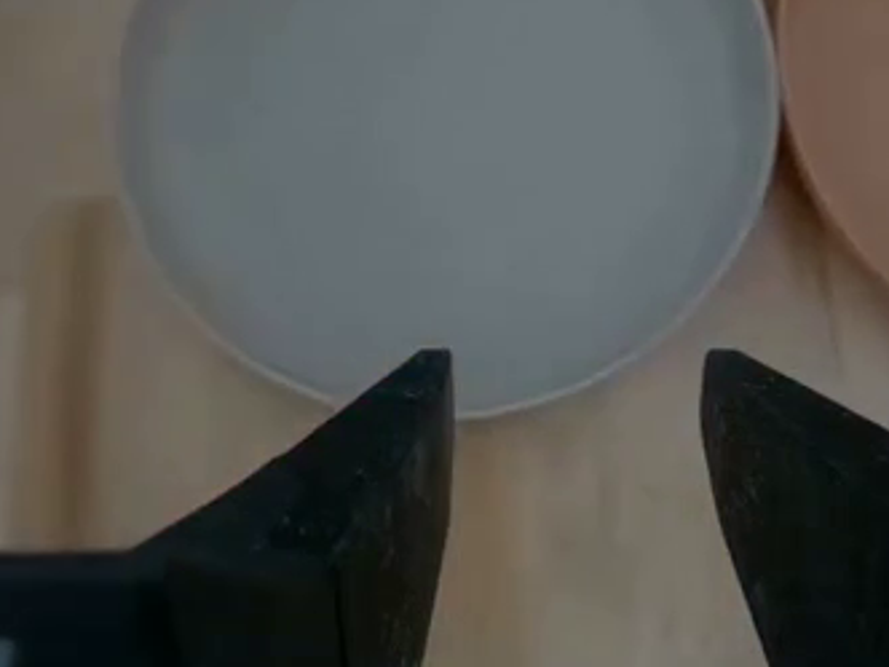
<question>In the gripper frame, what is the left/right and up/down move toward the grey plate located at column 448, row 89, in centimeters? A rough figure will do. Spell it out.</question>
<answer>left three centimetres, up one centimetre</answer>
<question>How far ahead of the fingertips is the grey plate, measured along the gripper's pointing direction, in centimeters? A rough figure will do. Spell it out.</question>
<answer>sixteen centimetres</answer>
